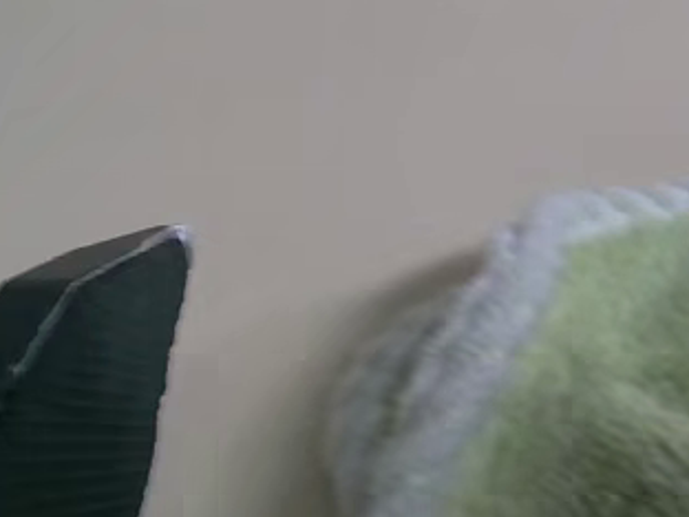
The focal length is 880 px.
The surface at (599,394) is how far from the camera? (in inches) 5.1 in
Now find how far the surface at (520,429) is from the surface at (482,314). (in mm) 26 mm
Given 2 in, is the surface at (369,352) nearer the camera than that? no
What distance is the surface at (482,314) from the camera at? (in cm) 14.9 cm
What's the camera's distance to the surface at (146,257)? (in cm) 9.1 cm
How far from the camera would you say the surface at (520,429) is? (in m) 0.128 m
